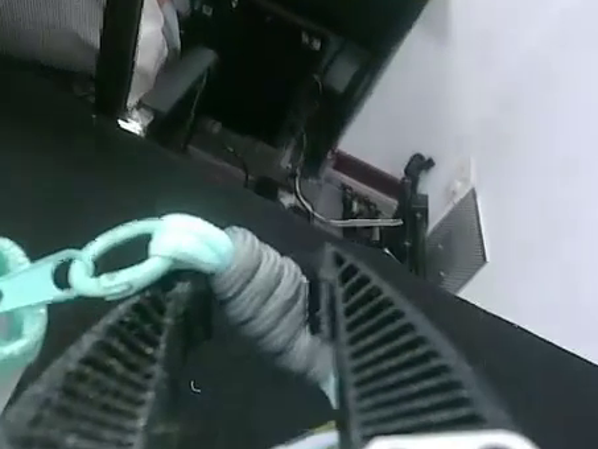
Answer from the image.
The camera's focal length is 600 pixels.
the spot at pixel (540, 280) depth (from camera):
1.2 m
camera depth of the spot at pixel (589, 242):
1.1 m
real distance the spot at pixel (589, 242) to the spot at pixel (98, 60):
0.9 m
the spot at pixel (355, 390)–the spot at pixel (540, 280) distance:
1.2 m
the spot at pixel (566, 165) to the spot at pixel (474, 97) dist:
0.6 m
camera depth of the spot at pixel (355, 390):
0.1 m
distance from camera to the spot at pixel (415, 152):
2.2 m
